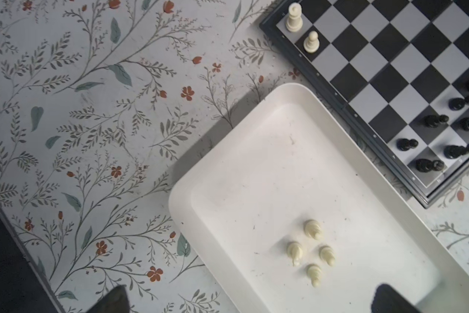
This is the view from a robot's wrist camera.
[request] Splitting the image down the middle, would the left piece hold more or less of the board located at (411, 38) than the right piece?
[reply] less
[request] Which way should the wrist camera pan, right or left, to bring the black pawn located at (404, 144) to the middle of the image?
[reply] right
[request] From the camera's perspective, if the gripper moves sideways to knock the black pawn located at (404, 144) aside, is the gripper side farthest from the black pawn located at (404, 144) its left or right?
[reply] left
